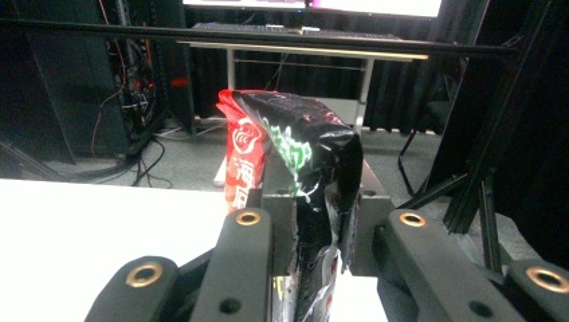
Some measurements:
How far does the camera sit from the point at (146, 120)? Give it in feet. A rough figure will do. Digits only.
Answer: 6
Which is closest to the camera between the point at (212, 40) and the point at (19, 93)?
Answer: point at (212, 40)
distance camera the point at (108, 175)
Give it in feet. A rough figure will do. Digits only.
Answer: 5
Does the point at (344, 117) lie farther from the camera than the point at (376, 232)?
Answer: Yes.
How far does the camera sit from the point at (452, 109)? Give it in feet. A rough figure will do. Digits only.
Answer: 4
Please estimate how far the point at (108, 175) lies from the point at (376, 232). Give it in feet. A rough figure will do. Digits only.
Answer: 6
